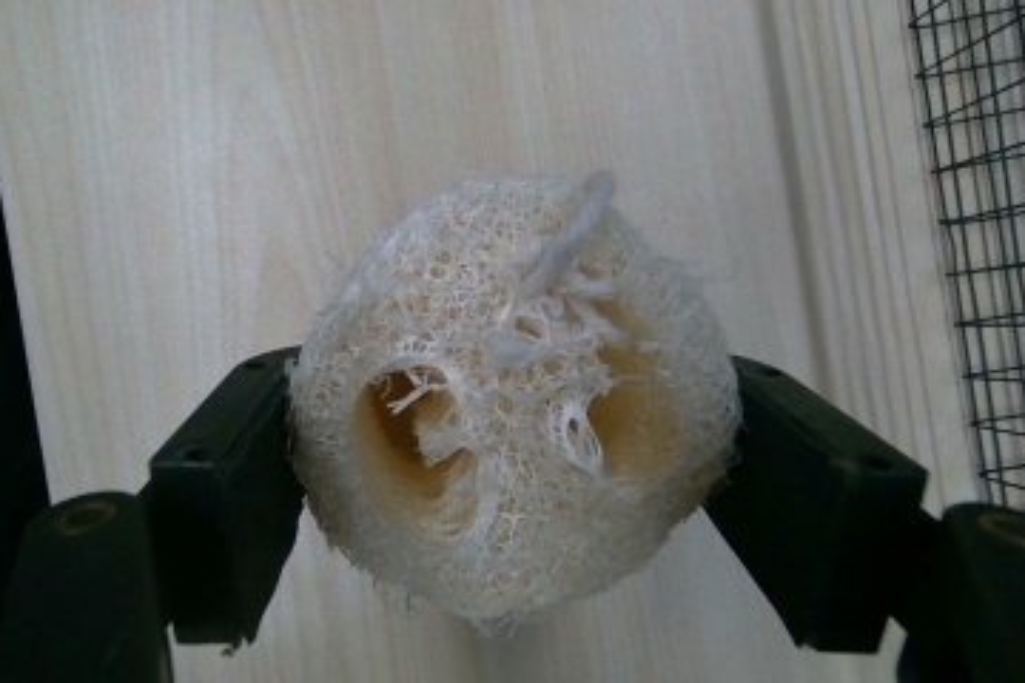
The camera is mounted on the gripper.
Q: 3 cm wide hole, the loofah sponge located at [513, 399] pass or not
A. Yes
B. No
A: B
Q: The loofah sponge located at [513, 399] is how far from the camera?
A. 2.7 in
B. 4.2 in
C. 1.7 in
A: A
